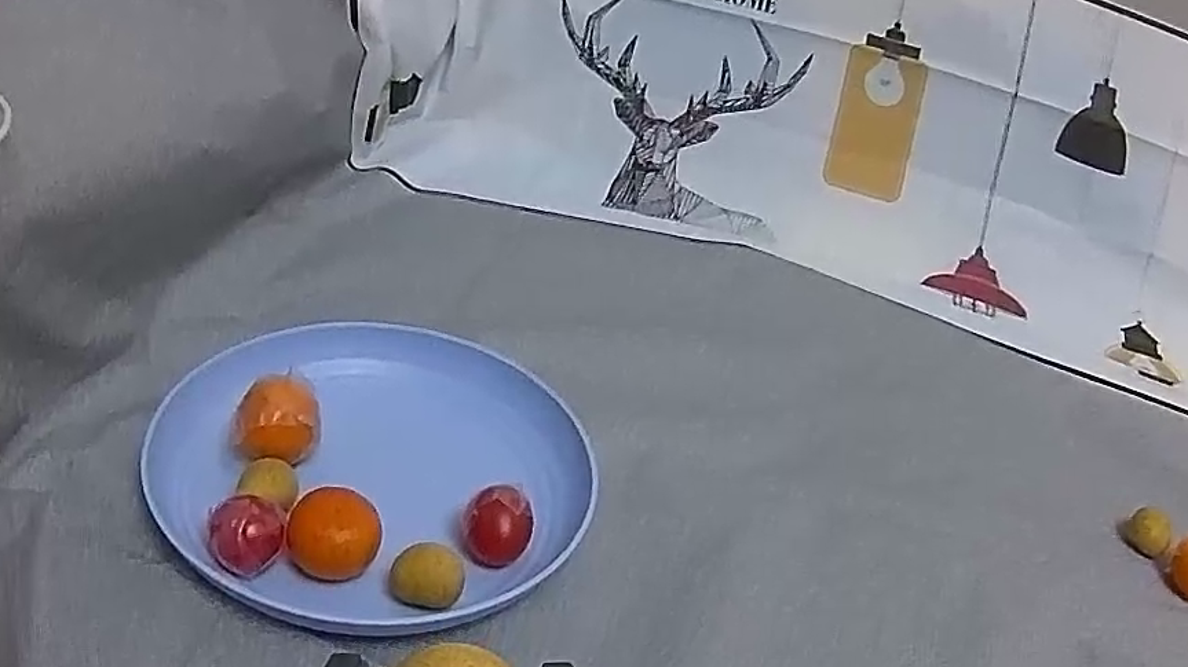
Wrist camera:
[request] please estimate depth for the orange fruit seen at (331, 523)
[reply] 40.7 cm
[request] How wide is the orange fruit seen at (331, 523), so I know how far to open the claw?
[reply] 3.8 cm
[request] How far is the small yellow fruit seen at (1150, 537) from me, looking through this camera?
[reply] 46.2 cm
